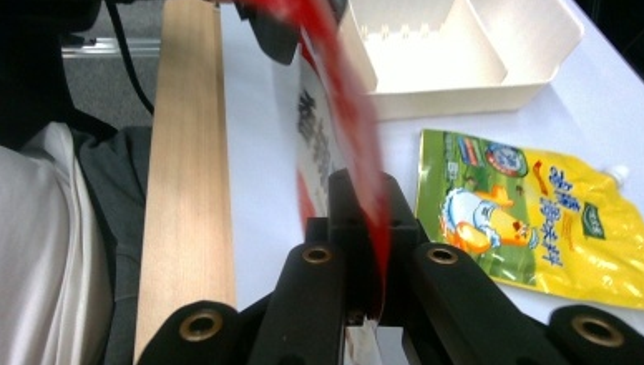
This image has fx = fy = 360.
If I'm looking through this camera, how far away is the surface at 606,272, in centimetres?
28.4
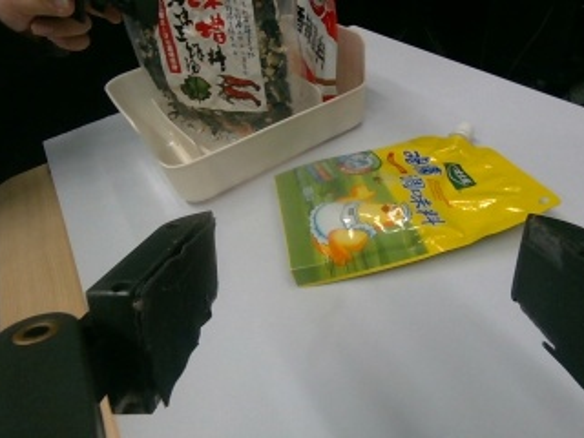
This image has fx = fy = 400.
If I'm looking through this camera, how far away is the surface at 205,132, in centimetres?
42.4
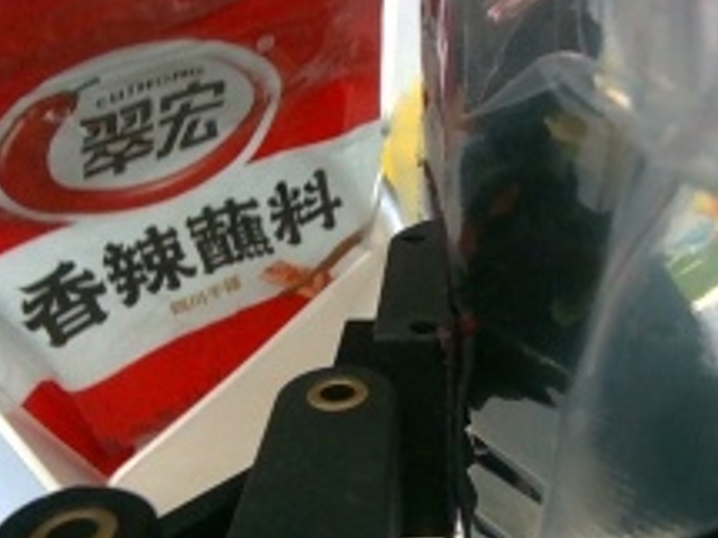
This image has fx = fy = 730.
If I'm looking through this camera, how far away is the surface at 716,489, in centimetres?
6.3
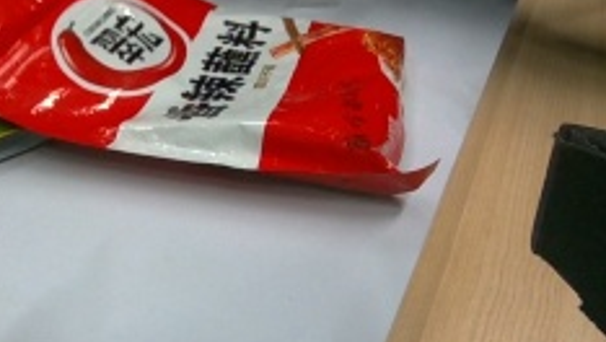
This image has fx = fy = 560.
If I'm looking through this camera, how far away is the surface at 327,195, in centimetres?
23.3
